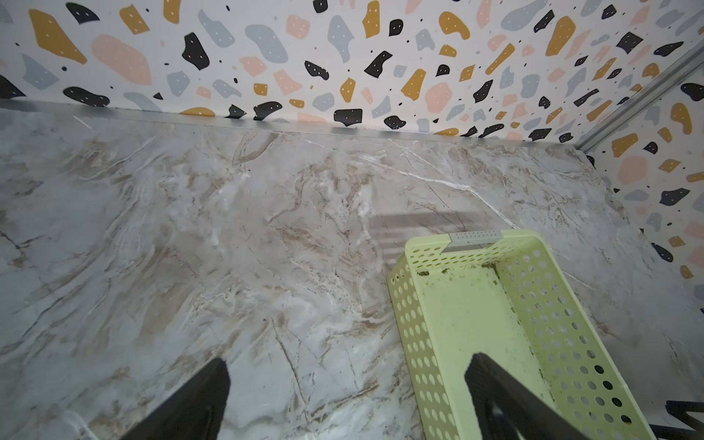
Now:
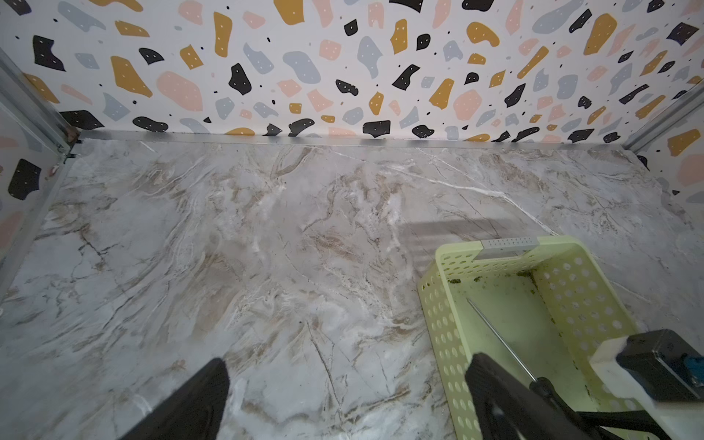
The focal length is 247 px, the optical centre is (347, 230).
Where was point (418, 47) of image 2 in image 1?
[391, 33]
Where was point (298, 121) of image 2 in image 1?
[264, 104]
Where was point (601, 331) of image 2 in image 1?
[554, 318]
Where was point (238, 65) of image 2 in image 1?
[192, 35]
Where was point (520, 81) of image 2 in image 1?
[488, 77]
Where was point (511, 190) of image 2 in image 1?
[477, 184]
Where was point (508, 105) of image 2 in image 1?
[477, 100]
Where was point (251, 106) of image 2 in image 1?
[209, 83]
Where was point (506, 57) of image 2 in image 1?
[475, 51]
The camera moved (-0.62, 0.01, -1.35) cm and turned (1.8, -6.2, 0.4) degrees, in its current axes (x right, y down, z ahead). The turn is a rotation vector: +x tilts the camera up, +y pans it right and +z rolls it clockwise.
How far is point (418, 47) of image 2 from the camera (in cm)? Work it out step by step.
Same point in image 1: (391, 33)
Lens distortion: small, but non-square pixels can throw off triangulation
Depth ≈ 37.9 cm
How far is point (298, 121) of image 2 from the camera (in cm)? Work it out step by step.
Same point in image 1: (264, 104)
Lens distortion: small, but non-square pixels can throw off triangulation
Depth ≈ 45.2 cm
